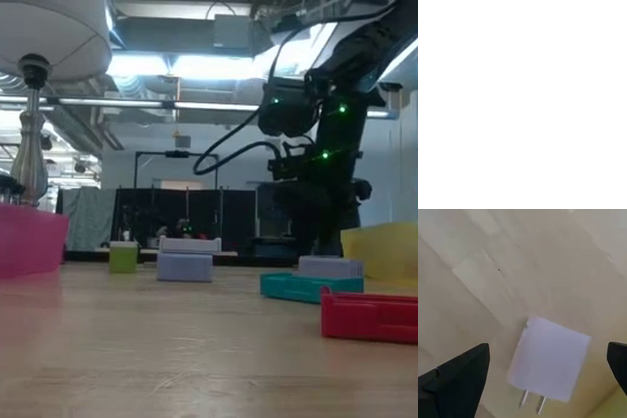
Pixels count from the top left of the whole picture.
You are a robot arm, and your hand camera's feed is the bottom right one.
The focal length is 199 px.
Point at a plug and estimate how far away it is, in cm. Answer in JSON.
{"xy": [549, 359], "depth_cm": 14.6}
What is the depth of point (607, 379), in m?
0.16
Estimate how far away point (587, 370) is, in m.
0.15
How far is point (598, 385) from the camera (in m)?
0.15
